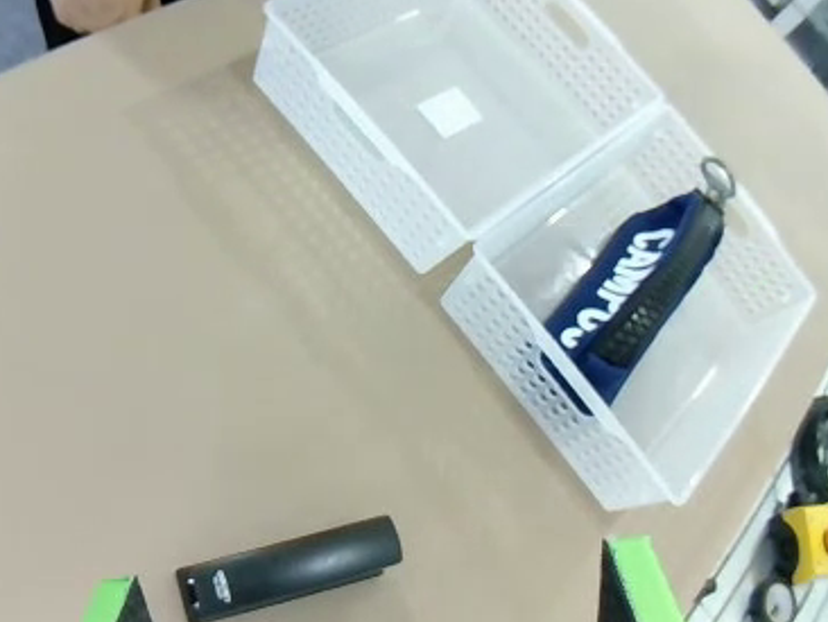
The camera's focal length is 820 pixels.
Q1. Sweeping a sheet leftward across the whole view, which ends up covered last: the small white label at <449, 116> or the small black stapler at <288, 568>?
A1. the small black stapler

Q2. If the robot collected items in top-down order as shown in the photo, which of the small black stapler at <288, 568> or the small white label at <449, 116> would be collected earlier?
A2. the small white label

